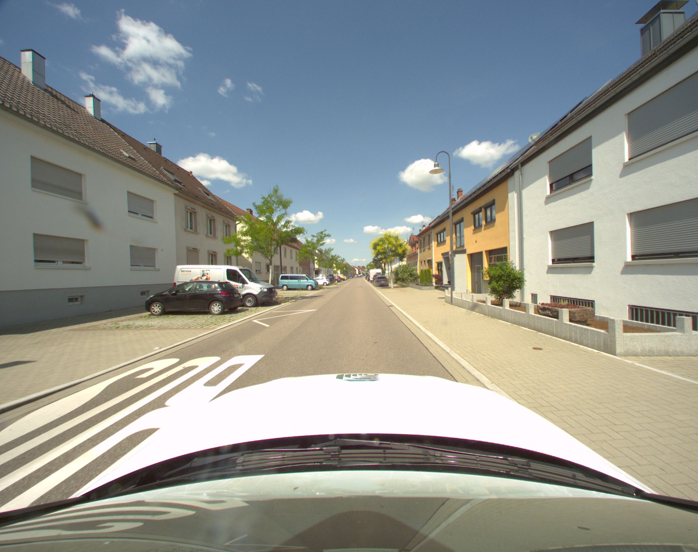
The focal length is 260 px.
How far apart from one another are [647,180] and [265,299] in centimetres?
1500

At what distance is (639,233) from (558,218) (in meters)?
3.19

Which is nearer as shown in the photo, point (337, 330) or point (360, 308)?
point (337, 330)

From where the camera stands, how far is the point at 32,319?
960 cm

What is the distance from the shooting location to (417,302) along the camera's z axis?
13843 mm

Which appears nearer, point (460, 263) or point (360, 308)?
point (360, 308)

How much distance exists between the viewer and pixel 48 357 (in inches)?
226

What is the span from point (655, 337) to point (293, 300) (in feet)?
55.8

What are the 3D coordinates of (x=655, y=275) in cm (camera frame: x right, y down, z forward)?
(802, 4, 696)

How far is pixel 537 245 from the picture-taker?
11.7m

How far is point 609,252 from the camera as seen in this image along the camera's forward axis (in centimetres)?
822

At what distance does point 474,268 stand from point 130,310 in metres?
21.5

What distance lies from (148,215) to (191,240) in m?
3.83

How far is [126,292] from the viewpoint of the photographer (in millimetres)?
13579

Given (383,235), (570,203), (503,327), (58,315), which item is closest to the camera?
(503,327)

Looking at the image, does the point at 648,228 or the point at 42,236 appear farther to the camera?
the point at 42,236

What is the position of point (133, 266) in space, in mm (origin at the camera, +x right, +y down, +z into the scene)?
(-12014, -450, 14264)

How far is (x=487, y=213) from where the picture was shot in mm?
16630

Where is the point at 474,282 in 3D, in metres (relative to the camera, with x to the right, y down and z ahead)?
(8.98, 0.59, 19.39)

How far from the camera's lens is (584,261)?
9361 mm

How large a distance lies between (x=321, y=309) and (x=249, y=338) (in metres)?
5.91

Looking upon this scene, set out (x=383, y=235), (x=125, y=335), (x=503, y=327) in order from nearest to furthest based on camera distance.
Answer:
(x=503, y=327) < (x=125, y=335) < (x=383, y=235)

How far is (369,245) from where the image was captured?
92.1 feet
